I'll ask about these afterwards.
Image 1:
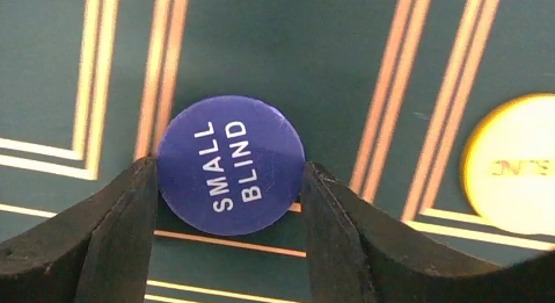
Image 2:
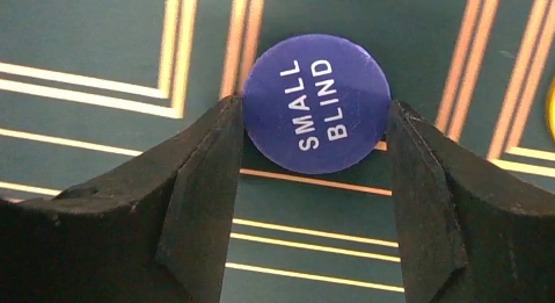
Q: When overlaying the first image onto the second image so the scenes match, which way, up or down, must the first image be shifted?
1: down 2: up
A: 2
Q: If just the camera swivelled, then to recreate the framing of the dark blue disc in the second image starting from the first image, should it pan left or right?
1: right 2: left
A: 2
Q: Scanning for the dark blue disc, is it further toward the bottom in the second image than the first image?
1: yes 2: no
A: 2
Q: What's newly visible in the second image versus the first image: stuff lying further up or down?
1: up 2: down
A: 2
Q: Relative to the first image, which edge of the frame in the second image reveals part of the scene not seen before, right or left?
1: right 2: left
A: 2
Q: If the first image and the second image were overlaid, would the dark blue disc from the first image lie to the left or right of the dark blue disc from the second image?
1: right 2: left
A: 2
